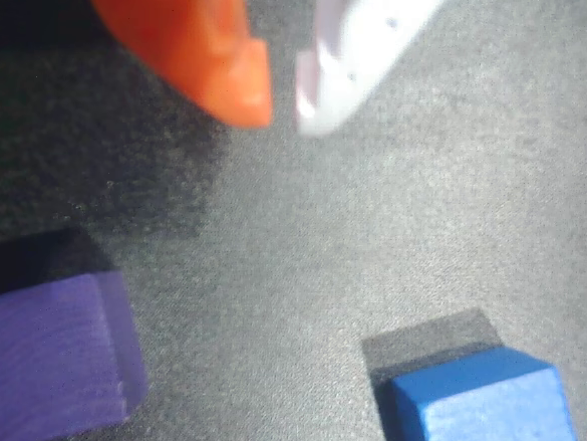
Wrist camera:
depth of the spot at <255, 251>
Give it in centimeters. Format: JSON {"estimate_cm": 15.2}
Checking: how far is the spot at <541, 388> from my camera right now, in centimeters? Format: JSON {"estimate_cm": 13.3}
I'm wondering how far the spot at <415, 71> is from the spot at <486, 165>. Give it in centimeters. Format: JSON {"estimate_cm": 2.9}
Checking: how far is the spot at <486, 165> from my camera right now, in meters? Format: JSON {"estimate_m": 0.159}
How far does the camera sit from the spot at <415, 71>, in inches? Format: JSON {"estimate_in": 6.1}
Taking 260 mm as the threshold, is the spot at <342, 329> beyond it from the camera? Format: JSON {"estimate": false}
